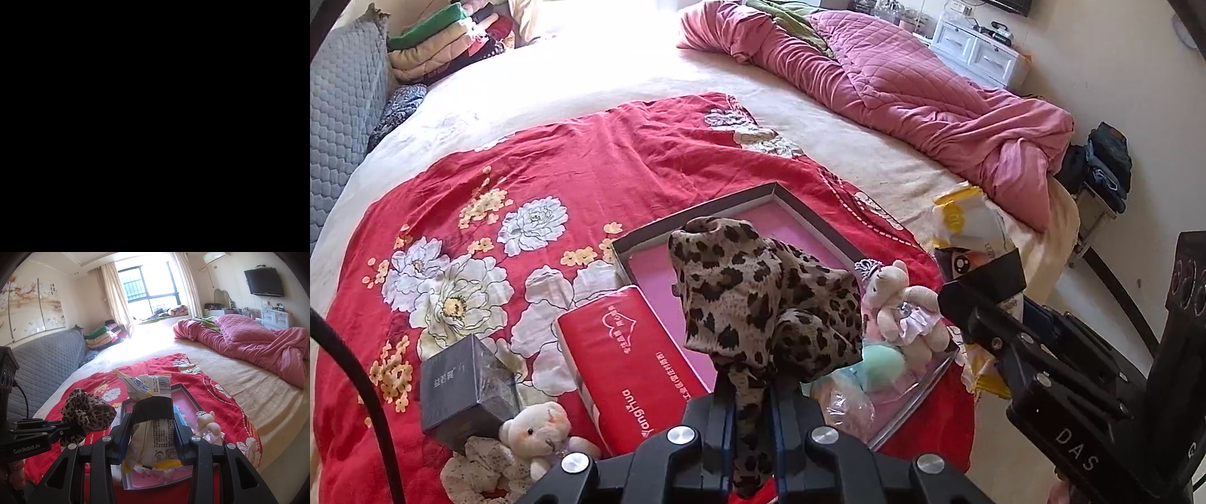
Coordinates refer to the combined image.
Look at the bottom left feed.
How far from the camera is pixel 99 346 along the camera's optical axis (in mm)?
1837

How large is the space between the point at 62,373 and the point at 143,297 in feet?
10.507

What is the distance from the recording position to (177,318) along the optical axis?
2.697 meters

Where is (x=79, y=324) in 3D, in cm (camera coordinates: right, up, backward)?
(-152.2, 124.1, -189.7)

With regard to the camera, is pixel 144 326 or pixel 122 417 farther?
pixel 144 326

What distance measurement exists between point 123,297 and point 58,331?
5.480ft

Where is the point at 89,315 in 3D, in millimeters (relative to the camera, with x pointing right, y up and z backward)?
(-1583, 1723, -2325)

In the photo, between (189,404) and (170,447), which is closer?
(170,447)

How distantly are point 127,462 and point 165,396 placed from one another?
0.068 metres

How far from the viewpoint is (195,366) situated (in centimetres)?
58.2

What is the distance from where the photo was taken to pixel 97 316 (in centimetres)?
238.6

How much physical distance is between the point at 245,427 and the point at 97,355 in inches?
70.88

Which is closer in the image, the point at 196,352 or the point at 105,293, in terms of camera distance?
the point at 196,352

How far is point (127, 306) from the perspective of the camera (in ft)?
7.439

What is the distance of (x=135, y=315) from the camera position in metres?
3.111

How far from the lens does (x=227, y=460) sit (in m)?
0.052

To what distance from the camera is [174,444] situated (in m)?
0.090

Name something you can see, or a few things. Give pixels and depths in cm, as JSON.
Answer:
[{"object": "white-and-yellow soft pack", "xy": [151, 439], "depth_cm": 8.8}]
